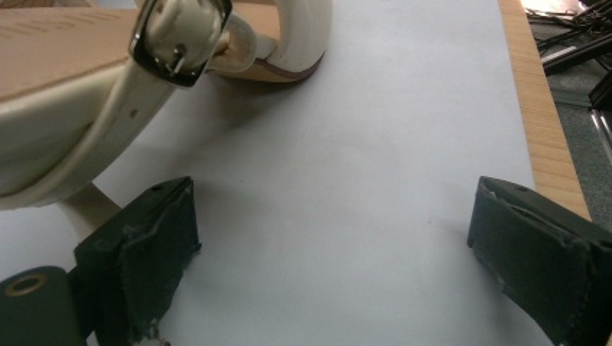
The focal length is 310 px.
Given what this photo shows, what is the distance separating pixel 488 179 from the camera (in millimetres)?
85

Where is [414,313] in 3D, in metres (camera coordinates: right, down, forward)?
(0.032, 0.041, 0.091)

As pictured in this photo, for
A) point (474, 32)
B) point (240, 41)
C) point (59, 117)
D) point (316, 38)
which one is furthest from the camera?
point (474, 32)

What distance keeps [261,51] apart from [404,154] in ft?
0.221

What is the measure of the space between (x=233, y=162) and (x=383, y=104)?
72mm

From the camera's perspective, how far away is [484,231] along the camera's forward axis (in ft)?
0.273

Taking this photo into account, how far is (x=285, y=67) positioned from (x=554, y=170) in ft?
0.422

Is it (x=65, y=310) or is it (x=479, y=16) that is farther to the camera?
(x=479, y=16)

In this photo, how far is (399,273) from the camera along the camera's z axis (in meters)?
0.098

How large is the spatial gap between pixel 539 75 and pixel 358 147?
0.139 meters

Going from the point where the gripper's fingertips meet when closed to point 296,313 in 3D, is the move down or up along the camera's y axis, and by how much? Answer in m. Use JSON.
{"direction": "down", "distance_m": 0.034}

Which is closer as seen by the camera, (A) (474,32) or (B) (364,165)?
(B) (364,165)

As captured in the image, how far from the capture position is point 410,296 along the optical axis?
0.309 ft

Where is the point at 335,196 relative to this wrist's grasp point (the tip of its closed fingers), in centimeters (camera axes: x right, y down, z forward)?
(0.2, 0.2, 0.2)

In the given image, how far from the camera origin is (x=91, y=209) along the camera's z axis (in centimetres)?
7.3

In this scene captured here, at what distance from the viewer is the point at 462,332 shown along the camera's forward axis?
8.9 centimetres

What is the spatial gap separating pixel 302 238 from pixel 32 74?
79mm

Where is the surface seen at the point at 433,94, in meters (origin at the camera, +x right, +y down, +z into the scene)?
(0.061, -0.037, 0.148)

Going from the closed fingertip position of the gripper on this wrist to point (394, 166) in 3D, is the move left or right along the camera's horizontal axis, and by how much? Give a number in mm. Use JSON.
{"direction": "right", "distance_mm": 26}

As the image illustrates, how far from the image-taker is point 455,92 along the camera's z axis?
14.9 centimetres

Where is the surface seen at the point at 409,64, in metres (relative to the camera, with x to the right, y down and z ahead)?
(0.054, -0.056, 0.162)

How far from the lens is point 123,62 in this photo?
0.178 feet

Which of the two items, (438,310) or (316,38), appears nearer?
(438,310)

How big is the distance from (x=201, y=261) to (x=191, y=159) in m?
0.044

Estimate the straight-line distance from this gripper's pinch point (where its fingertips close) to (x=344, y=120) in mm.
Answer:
39

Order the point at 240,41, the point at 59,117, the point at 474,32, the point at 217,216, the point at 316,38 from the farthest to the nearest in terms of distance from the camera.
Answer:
the point at 474,32, the point at 316,38, the point at 217,216, the point at 240,41, the point at 59,117

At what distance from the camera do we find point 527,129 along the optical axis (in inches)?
6.19
